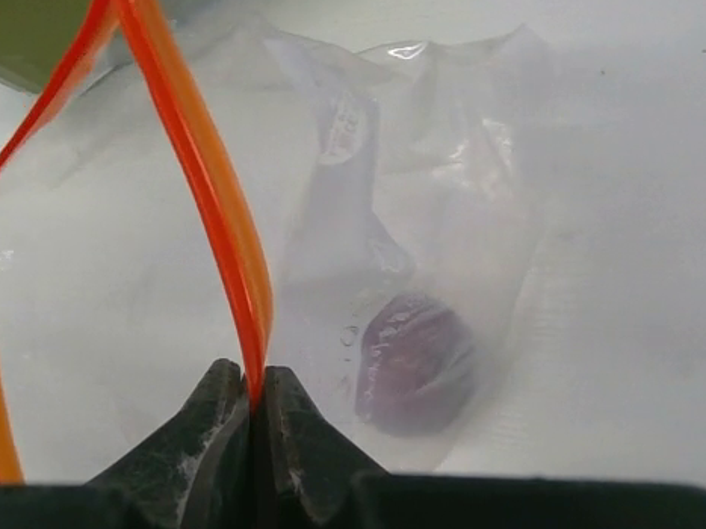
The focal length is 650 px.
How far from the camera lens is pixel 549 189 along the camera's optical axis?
0.410 meters

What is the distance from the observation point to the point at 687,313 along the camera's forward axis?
1.245 ft

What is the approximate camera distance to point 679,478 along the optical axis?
36.6 cm

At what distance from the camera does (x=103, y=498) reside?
37 mm

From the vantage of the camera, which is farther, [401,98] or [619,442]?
[401,98]

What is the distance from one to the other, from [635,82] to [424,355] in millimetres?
202

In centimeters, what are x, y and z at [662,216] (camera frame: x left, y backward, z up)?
(-17.1, -39.2, 2.6)

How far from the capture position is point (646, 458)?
0.371m

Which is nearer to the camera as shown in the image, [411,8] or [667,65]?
[667,65]

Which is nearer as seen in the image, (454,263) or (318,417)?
(318,417)

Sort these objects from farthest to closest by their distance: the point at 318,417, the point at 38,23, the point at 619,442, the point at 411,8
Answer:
the point at 411,8 → the point at 38,23 → the point at 619,442 → the point at 318,417

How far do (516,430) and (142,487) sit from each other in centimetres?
34.1

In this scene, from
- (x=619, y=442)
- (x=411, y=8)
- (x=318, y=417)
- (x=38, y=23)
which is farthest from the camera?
(x=411, y=8)

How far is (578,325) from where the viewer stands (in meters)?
0.391

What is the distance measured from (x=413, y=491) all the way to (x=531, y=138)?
0.406 meters

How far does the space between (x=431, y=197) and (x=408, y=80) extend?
3.28 inches

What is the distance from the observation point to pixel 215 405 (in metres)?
0.112

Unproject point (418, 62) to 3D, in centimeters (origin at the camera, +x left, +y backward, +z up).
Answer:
(-4.0, -44.0, 13.1)

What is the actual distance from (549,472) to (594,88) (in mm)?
227

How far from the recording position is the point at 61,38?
0.432 meters

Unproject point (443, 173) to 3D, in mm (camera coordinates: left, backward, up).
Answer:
(-53, -410, 55)

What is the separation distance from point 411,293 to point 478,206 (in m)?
0.069

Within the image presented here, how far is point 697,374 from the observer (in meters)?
0.373
